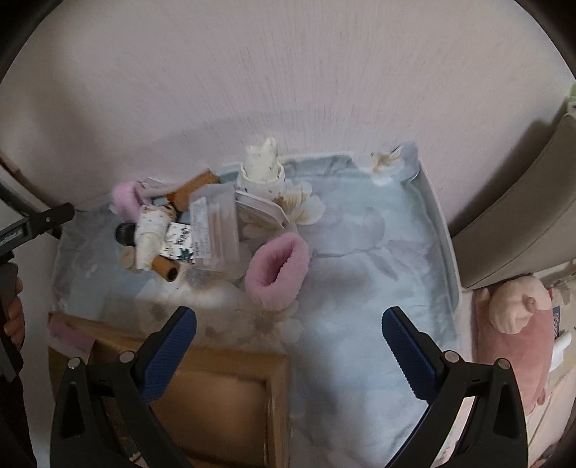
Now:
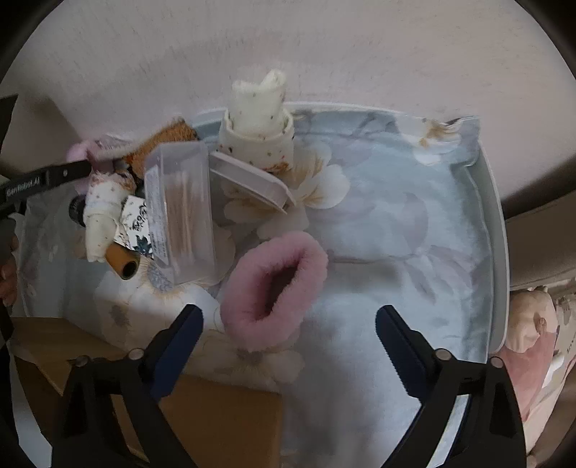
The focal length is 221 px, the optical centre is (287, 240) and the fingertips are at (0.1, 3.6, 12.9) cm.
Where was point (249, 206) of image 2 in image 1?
[258, 227]
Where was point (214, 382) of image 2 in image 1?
[237, 351]
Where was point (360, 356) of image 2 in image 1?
[344, 320]
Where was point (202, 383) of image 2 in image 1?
[227, 353]
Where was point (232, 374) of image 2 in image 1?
[251, 342]
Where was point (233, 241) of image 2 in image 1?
[249, 250]
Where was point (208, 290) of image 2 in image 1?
[233, 283]
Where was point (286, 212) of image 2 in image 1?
[284, 228]
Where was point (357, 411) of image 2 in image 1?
[349, 368]
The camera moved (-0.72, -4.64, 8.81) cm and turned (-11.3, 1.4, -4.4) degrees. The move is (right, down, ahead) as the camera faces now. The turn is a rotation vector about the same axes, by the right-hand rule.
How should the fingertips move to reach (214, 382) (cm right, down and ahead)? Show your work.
In image 1: (237, 351)
Lens distortion: too large to triangulate
Estimated depth ≈ 14.4 cm
Right of the camera ≈ -5.9 cm
Down from the camera ≈ 11.5 cm
From the fingertips = (right, down, depth) - fingertips = (-5.9, 11.5, 14.4) - (0.1, 3.6, 12.9) = (-6.0, 7.9, 1.5) cm
Would the fingertips close on that exact spot? no
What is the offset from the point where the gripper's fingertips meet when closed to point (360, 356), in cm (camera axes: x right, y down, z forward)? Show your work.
In image 1: (344, 320)
Lens distortion: too large to triangulate
Estimated depth ≈ 15.5 cm
Right of the camera ≈ 5.9 cm
Down from the camera ≈ 9.5 cm
From the fingertips = (right, down, depth) - fingertips = (5.9, 9.5, 15.5) - (0.1, 3.6, 12.9) = (5.8, 5.9, 2.6) cm
Would the fingertips close on that exact spot? no
